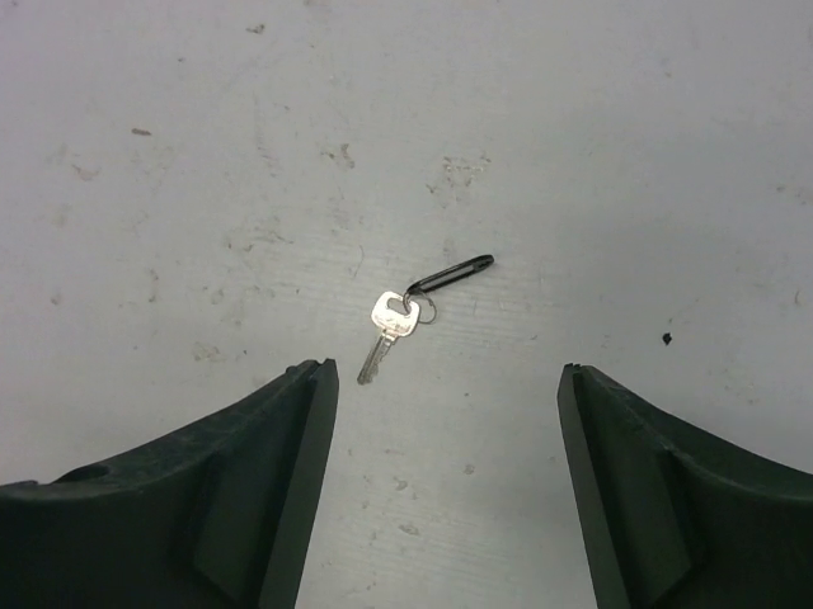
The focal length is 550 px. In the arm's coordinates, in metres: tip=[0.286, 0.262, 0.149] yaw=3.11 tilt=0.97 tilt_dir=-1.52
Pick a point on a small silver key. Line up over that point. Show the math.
Small silver key: pixel (395, 324)
Going straight down, the gripper lands at: (480, 362)
Gap right in the picture ≈ -0.046 m
Gap up in the picture ≈ 0.021 m
Picture right, in the arm's axes = (cos(yaw), sin(yaw)) = (cos(3.11), sin(3.11)) = (-1.000, 0.032)
Picture up, in the arm's axes = (-sin(yaw), cos(yaw)) = (-0.032, -1.000)
Move = gap right × picture right + gap up × picture up = -0.046 × (-1.000, 0.032) + 0.021 × (-0.032, -1.000) = (0.045, -0.022) m
New position = tip + move = (0.286, 0.262) + (0.045, -0.022) = (0.331, 0.240) m
Distance to move = √(0.045² + (-0.022)²) = 0.050 m
Lined up to begin with (within 0.02 m)? 0.050 ≥ 0.02, so no
